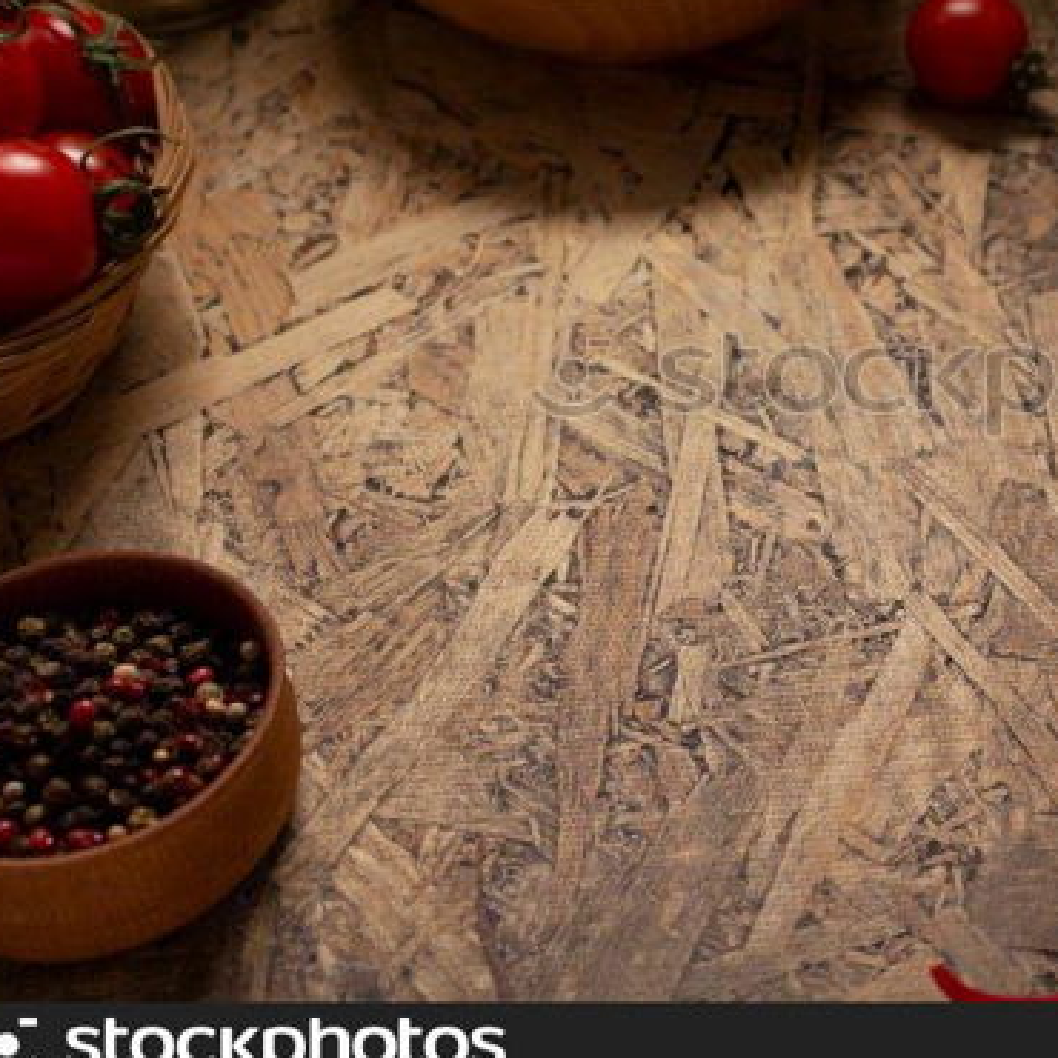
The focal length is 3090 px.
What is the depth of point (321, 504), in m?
0.708
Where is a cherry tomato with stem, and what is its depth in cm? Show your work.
Location: (973, 47)
Opposite edges: (910, 15), (1045, 84)
Size in pixels = sqrt((1045 - 910)^2 + (84 - 15)^2) = 152 px
Real size ≈ 4.0 cm
Distance from the camera = focal length * real size / size in pixels = 3090 * 4.0 / 152 = 81.3 cm
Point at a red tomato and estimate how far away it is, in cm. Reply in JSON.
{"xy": [78, 61], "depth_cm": 71.5}
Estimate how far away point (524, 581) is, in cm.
69.4
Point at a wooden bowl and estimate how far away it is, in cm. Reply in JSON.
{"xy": [581, 1], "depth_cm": 78.1}
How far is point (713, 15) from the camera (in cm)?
79.6
